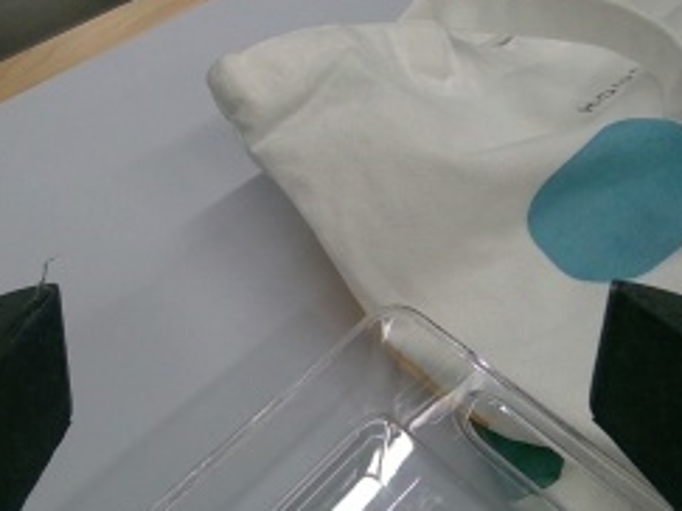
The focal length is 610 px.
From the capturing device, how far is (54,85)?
1.263ft

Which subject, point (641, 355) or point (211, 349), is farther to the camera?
point (211, 349)

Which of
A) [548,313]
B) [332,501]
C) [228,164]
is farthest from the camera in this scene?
[228,164]

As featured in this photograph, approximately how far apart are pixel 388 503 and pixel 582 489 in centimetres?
6.5

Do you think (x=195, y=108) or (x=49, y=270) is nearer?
(x=49, y=270)

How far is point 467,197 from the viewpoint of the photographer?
28.5cm

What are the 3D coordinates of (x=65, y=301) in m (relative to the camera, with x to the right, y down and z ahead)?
(-0.132, 0.022, 0.279)

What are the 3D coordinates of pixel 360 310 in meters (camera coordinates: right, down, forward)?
(0.008, 0.025, 0.281)

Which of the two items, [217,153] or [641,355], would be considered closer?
[641,355]

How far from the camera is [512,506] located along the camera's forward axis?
220mm

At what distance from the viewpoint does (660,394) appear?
0.086 meters

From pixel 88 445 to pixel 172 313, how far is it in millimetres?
70

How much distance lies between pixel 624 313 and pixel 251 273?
21.6 cm

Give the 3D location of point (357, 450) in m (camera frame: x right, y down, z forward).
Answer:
(0.006, 0.076, 0.236)

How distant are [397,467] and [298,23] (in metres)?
0.318

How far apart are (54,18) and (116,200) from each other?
1494 mm

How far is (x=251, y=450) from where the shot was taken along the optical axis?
235 millimetres

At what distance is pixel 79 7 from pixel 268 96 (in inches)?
62.07

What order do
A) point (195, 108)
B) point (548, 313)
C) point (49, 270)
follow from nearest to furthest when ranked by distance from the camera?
point (548, 313), point (49, 270), point (195, 108)

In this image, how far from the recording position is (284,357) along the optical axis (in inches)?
10.36

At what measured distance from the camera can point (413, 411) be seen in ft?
0.814

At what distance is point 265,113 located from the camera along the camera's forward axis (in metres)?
0.269

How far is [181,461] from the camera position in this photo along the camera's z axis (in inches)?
9.12
